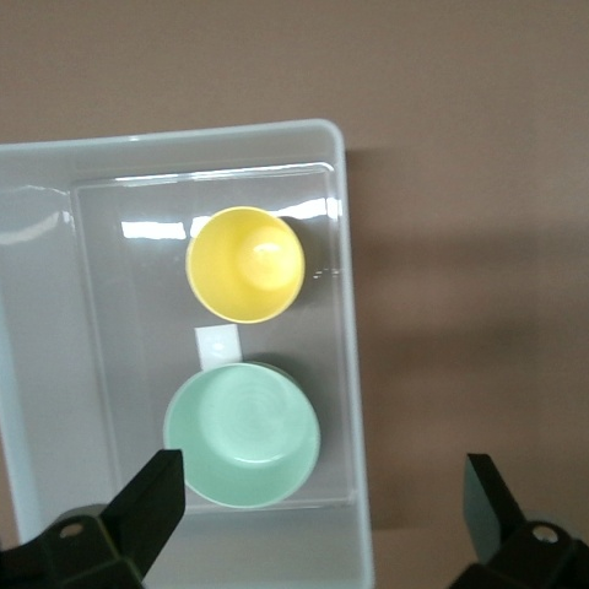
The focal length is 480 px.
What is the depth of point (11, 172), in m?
0.32
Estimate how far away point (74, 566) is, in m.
0.09
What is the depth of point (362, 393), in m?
0.41
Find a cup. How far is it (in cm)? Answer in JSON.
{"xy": [242, 422], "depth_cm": 41.4}
